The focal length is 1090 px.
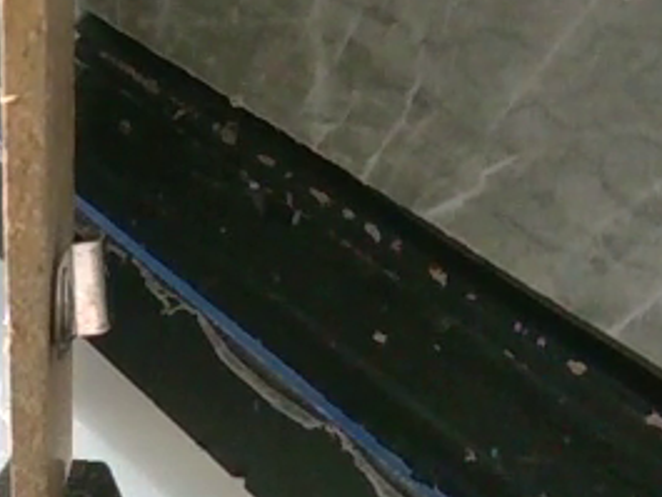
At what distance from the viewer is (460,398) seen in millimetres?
286

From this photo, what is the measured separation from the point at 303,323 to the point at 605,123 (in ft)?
0.382

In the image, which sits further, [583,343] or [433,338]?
[433,338]

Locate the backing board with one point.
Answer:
(36, 41)

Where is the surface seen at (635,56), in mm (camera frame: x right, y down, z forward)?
(56, -36, 228)

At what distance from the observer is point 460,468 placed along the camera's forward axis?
0.959 ft

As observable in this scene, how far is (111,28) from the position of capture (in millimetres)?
352

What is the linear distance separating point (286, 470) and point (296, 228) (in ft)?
0.264

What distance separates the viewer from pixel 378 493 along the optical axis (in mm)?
310

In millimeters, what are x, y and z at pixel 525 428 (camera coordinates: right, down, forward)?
(45, 44, 273)

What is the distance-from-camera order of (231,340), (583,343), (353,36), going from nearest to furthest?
1. (583,343)
2. (353,36)
3. (231,340)

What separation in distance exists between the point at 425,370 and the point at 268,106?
3.32 inches

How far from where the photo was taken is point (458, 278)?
0.276 metres

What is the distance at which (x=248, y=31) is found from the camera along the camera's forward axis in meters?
0.305

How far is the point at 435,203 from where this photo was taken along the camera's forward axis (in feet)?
0.902

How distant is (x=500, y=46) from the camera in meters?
0.250

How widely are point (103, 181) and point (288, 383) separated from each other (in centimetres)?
10.4
